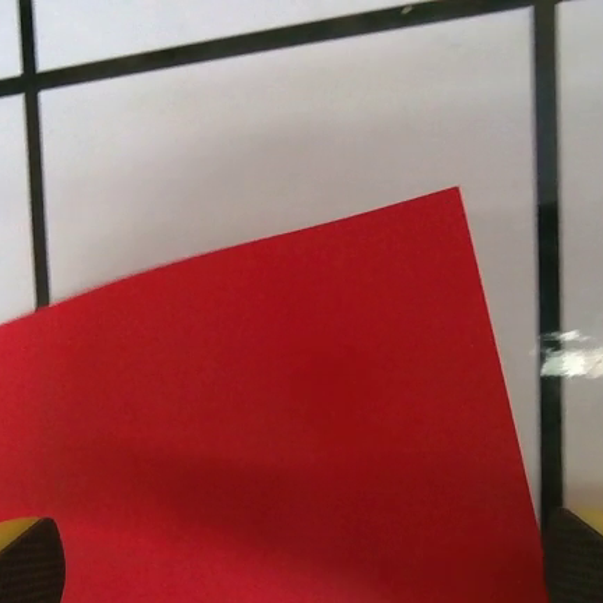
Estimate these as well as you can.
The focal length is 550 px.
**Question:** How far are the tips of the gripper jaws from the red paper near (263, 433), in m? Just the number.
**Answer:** 0.022

